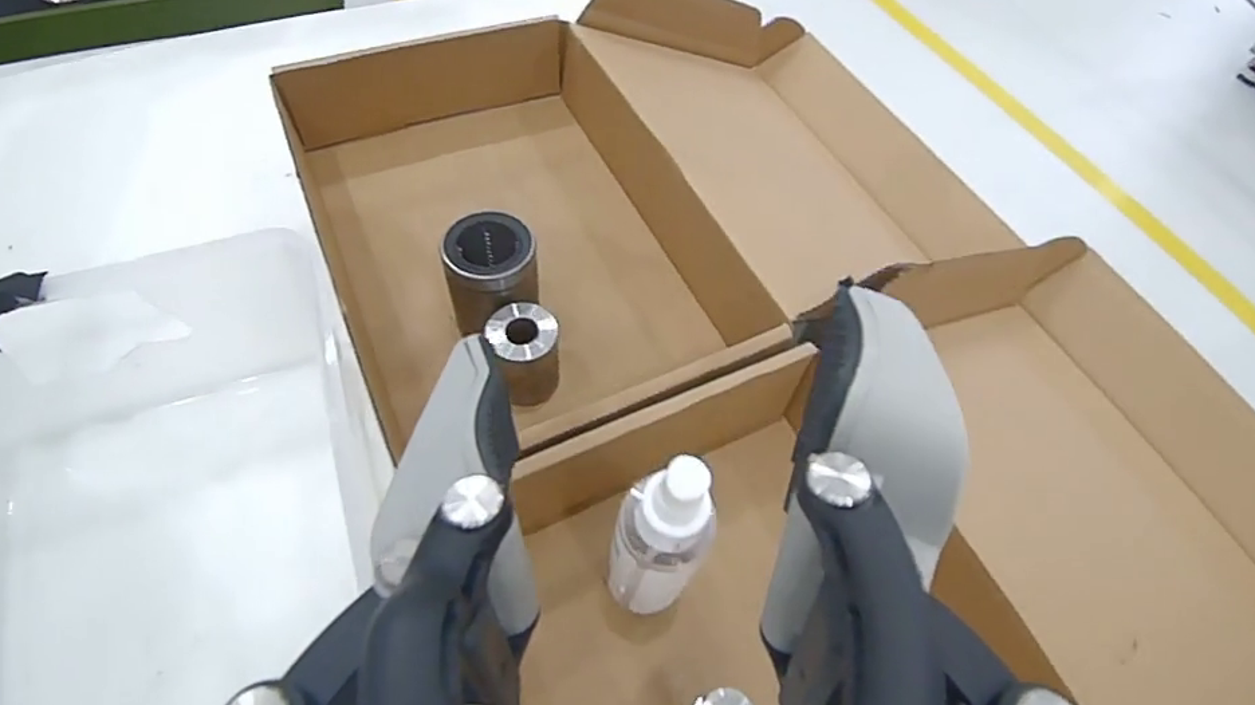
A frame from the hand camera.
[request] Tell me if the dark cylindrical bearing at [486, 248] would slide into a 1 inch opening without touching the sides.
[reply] No
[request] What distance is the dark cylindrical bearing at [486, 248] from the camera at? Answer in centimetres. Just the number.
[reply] 36.5
